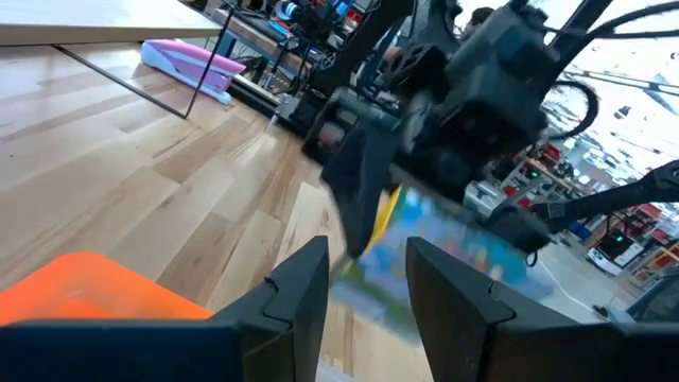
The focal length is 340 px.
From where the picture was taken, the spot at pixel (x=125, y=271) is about 23.2 cm away.
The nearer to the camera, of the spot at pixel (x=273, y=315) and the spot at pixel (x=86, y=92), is the spot at pixel (x=273, y=315).
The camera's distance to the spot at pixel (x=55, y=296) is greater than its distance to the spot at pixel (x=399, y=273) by 3.5 cm.
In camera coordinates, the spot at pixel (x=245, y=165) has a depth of 51.9 cm.
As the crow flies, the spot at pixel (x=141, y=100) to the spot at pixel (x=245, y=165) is 18.0 cm.
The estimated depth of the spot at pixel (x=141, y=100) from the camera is 50.7 cm.
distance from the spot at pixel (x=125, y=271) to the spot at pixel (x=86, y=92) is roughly 33.9 cm
